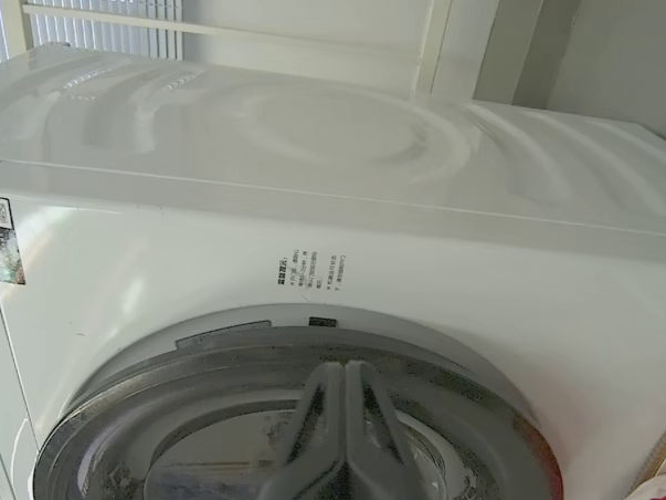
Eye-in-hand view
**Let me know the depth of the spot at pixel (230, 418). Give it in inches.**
The depth is 18.1 inches.

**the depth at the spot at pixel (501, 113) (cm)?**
Around 68.9 centimetres.

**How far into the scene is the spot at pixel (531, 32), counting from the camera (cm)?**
99.4 centimetres from the camera.

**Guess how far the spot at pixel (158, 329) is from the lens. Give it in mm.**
Approximately 415 millimetres.

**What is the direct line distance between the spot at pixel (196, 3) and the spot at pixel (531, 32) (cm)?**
It comes to 64.6 centimetres.

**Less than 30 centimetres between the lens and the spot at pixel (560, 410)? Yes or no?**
no

